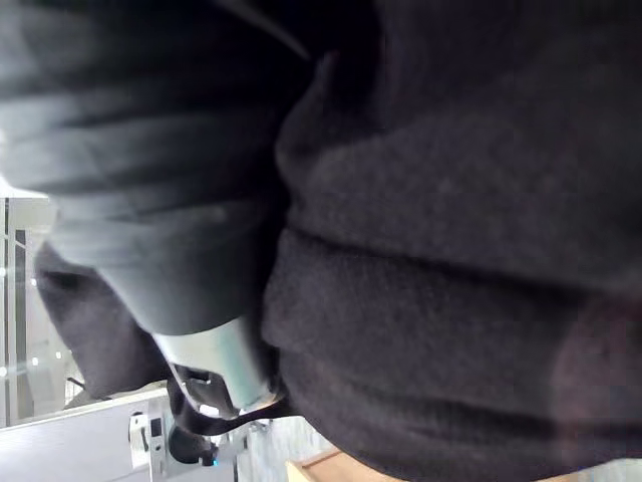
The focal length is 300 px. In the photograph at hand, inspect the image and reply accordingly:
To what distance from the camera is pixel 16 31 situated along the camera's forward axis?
0.340 feet

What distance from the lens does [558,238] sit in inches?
3.88

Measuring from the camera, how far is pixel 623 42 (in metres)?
0.090

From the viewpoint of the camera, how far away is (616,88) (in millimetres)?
93

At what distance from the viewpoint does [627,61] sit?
0.091 meters

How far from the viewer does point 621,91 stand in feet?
0.303
